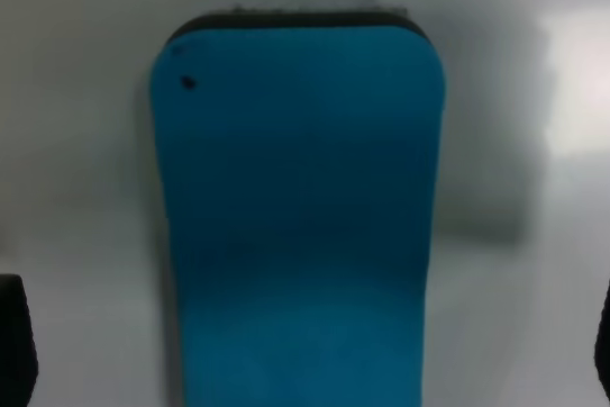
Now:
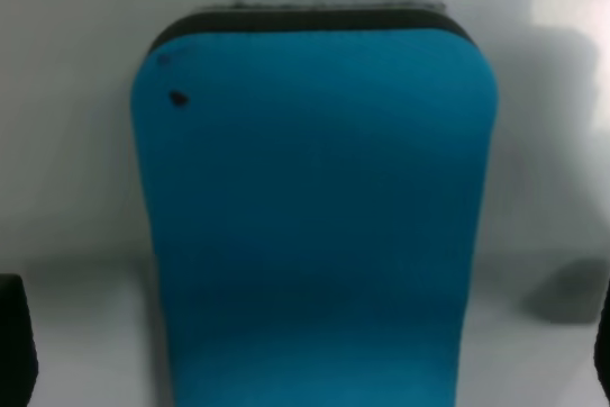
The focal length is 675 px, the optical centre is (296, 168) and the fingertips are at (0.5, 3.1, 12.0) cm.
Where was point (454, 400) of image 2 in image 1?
[422, 342]
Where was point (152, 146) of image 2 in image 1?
[167, 126]
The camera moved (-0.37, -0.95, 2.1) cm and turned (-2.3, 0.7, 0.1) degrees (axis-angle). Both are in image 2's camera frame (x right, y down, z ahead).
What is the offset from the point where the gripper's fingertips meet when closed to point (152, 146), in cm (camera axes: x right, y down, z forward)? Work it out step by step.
In image 1: (167, 126)
Lens distortion: small
Corrected for the turn = (167, 126) rotated by (2.3, -0.7, -0.1) degrees = (158, 99)
Parallax in y = 99 - 146 = -47 px
Pixels from centre = 99 - 168 = -69 px
Depth = (focal length * move down - pixels from centre * move ahead) / parallax = (675 * (-0.95) - (-69) * 2.1) / (-47) = (-641.25 - (-144.9)) / (-47) = -496.35 / (-47) = 10.6 cm
Right of the camera = (x - centre x) * depth / focal length = (152 - 296) * 10.6 / 675 = -2.3 cm
Down from the camera = (y - centre y) * depth / focal length = (146 - 168) * 10.6 / 675 = -0.3 cm
From the fingertips = (right, down, depth) - fingertips = (-2.3, -0.3, 10.6) - (0.5, 3.1, 12.0) = (-2.8, -3.4, -1.4) cm
Would the fingertips close on that exact spot? no
